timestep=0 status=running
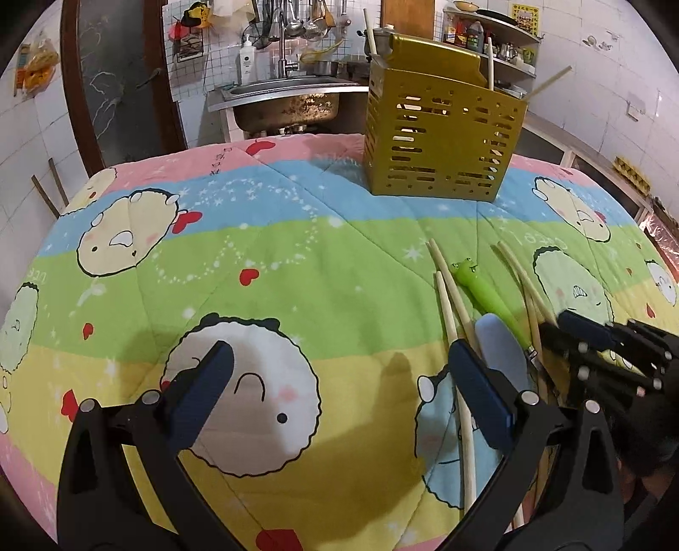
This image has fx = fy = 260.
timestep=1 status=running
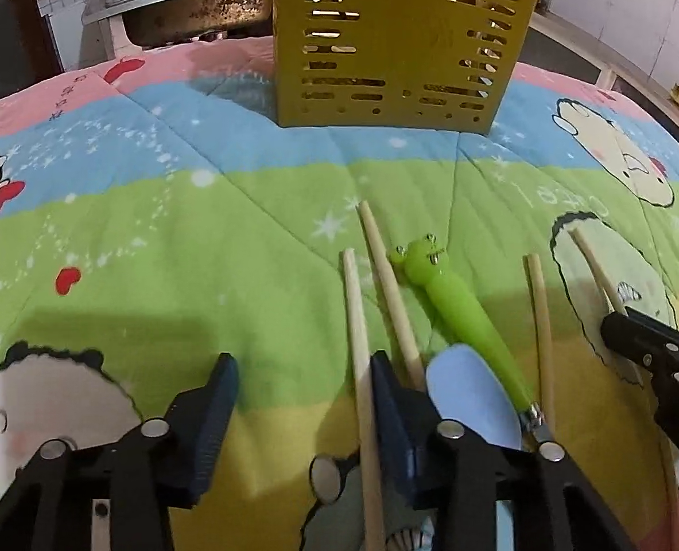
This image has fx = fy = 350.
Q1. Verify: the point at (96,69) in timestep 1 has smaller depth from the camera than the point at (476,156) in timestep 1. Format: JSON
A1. {"value": false}

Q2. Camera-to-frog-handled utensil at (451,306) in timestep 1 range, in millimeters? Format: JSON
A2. {"value_mm": 130}

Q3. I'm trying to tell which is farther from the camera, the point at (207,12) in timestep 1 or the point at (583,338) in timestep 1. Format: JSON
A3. {"value": "point at (207,12) in timestep 1"}

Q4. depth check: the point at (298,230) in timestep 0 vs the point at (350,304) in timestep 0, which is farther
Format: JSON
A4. {"value": "point at (298,230) in timestep 0"}

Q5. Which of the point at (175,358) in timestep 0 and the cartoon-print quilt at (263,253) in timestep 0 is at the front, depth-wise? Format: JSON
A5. {"value": "point at (175,358) in timestep 0"}

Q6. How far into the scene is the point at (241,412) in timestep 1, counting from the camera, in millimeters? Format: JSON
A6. {"value_mm": 108}

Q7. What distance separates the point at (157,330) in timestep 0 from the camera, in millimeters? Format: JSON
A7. {"value_mm": 141}

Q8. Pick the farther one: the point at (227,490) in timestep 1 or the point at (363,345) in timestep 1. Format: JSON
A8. {"value": "point at (363,345) in timestep 1"}

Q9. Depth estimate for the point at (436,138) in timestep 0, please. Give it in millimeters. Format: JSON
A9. {"value_mm": 209}

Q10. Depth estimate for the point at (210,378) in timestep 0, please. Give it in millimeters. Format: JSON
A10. {"value_mm": 85}

